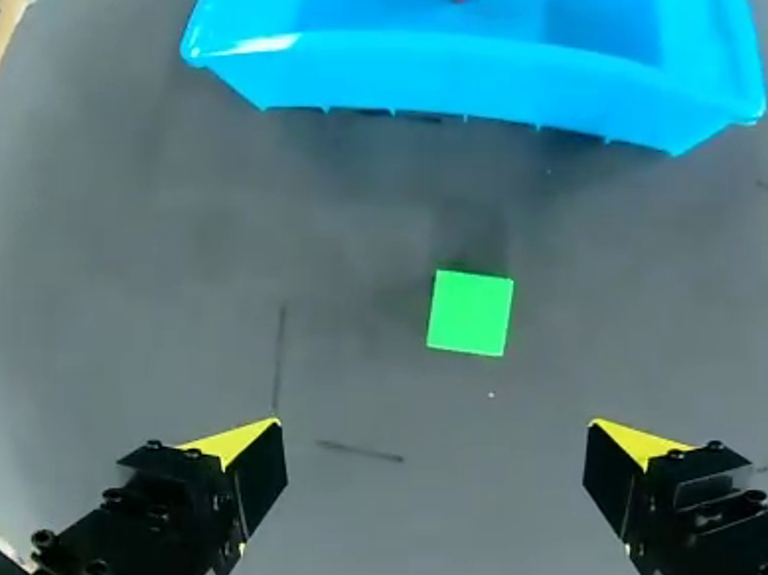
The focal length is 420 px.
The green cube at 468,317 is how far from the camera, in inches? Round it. 6 inches
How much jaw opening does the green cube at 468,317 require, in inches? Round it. 1 inch
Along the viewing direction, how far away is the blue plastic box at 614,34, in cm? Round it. 18 centimeters
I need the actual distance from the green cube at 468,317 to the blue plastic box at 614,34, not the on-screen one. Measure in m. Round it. 0.17 meters
